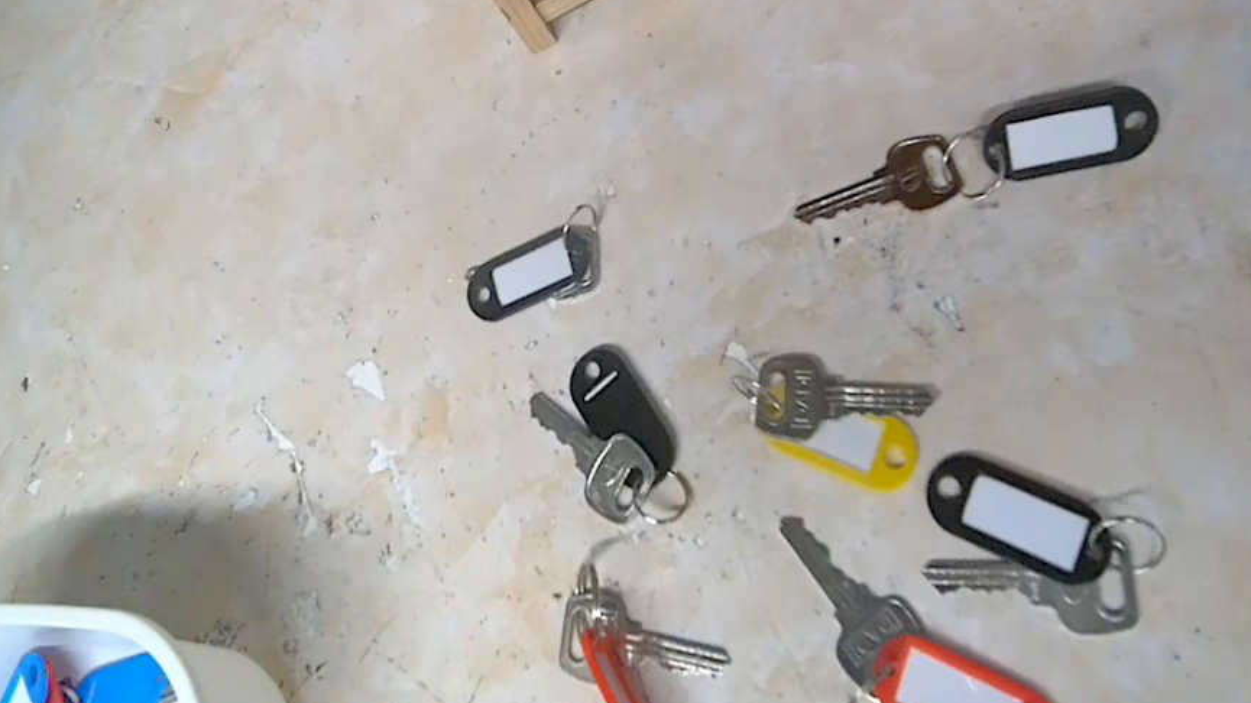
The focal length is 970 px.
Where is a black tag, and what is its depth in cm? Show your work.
Pixel: (613, 404)
Endpoints: (582, 357), (663, 476)
Span in the image = √((663 - 582)² + (476 - 357)²) = 144 px
True span ≈ 4.6 cm
Distance = focal length × true span / span in the image = 970 × 4.6 / 144 = 31.0 cm
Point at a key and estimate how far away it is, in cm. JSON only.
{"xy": [913, 181], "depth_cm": 31.7}
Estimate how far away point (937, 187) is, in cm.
31.4
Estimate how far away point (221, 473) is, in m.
0.379
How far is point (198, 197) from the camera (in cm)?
43.3
